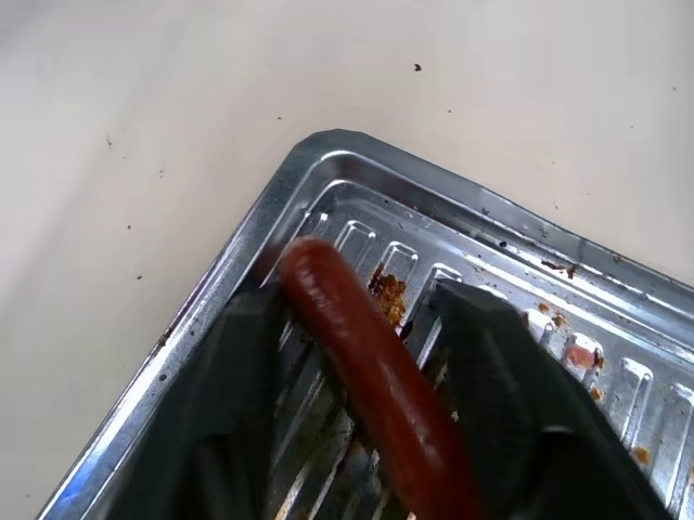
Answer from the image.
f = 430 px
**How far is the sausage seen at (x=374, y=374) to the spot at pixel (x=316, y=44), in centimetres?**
Close to 11.3 cm.

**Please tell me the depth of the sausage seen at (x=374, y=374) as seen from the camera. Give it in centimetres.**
About 8.4 cm.

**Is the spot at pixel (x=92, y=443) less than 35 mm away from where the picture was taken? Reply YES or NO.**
NO

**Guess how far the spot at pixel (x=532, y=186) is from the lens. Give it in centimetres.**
Roughly 13.3 cm.

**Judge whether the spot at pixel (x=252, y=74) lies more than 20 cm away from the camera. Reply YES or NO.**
NO

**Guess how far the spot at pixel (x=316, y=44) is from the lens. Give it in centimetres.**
About 14.3 cm from the camera.

